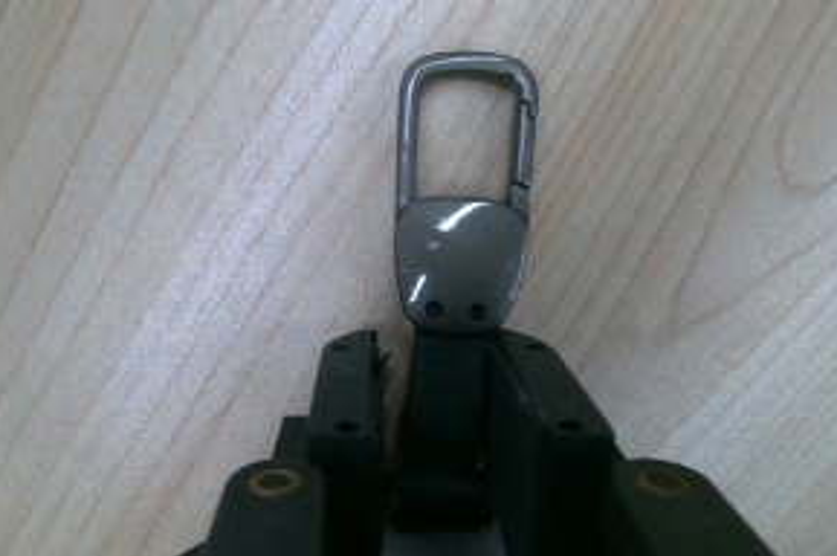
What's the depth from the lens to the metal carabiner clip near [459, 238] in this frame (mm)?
Roughly 85 millimetres
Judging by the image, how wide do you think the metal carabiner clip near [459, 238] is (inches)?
Roughly 0.8 inches
